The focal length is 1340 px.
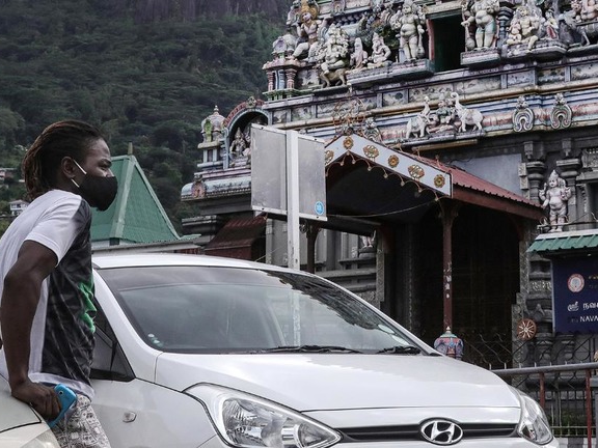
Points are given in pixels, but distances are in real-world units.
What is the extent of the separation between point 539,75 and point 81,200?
20.2 m

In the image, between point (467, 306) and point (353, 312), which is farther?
point (467, 306)

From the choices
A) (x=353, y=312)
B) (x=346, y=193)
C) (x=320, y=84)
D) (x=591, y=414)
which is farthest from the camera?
(x=320, y=84)

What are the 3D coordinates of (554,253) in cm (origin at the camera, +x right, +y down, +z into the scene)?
(420, 49, 2198)

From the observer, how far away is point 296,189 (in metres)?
10.7

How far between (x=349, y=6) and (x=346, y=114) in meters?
2.85

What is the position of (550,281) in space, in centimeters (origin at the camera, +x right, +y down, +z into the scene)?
(443, 101, 2356)

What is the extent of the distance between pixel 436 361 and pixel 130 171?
30661 millimetres

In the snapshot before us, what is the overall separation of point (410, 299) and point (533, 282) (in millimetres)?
2804

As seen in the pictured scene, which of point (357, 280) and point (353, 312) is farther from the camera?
point (357, 280)

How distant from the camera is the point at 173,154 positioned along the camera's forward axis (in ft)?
260

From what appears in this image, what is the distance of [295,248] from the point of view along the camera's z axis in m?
10.7

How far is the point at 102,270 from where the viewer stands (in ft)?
21.9

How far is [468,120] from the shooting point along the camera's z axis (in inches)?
981

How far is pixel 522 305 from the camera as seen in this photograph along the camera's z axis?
2384cm

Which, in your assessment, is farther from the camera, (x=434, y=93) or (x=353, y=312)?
(x=434, y=93)

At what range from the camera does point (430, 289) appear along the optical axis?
85.0 feet

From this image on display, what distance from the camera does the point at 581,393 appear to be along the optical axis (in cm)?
1879

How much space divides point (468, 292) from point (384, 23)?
5.98 m

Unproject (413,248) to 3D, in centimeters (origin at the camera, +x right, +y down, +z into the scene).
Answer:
(221, 47, 2576)

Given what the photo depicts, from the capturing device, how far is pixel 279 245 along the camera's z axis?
2813 centimetres

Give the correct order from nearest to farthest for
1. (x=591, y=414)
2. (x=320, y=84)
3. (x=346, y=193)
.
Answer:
1. (x=591, y=414)
2. (x=346, y=193)
3. (x=320, y=84)

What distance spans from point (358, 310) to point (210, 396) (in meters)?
1.76
